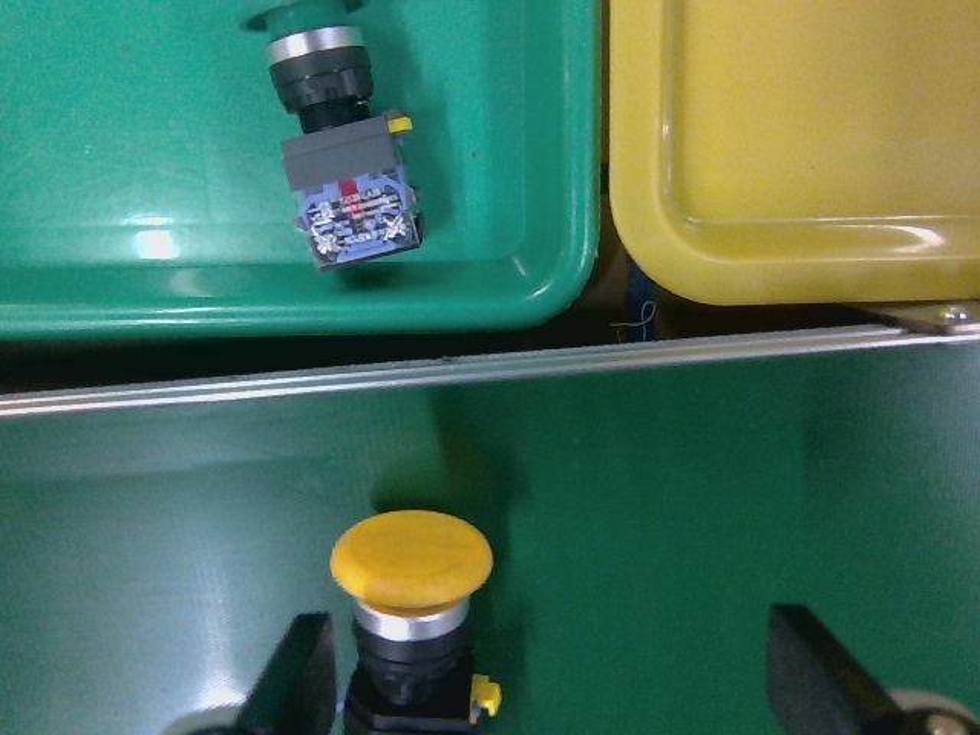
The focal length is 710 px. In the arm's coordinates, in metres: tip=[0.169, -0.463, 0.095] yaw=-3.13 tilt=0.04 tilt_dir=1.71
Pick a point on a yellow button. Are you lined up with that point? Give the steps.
Yellow button: at (406, 562)
Spot straight below the gripper: (536, 562)
Gap right in the image ≈ -0.032 m
Gap up in the image ≈ 0.011 m
Image right, in the arm's axes = (cos(yaw), sin(yaw)) = (cos(-3.13), sin(-3.13)) = (-1.000, -0.012)
Image up, in the arm's axes = (-sin(yaw), cos(yaw)) = (0.012, -1.000)
Move = gap right × image right + gap up × image up = -0.032 × (-1.000, -0.012) + 0.011 × (0.012, -1.000) = (0.032, -0.011) m
Goal = tip + move = (0.169, -0.463) + (0.032, -0.011) = (0.201, -0.474) m
Distance to move = √(0.032² + (-0.011)²) = 0.034 m
Lined up (within 0.02 m)? 0.034 ≥ 0.02, so no
